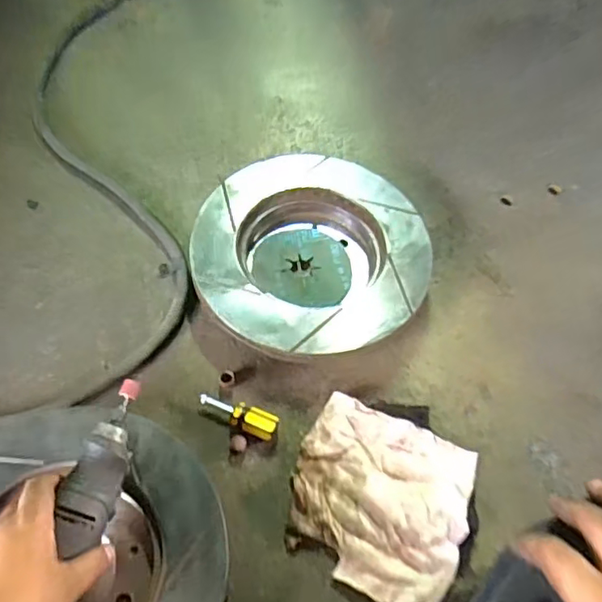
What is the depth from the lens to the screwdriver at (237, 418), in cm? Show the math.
Edges: (199, 399), (277, 430)
Real size across the view ≈ 8.0 cm
Size in the image = √((277 − 199)² + (430 − 399)²) = 84 px
Focal length ≈ 570 px
Depth = focal length × real size ÷ size in the image = 570 × 8.0 ÷ 84 = 54.3 cm
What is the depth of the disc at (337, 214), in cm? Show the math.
Edges: (188, 254), (432, 254)
Real size across the view ≈ 27.0 cm
Size in the image = 432 − 188 = 244 px
Depth = focal length × real size ÷ size in the image = 570 × 27.0 ÷ 244 = 63.1 cm
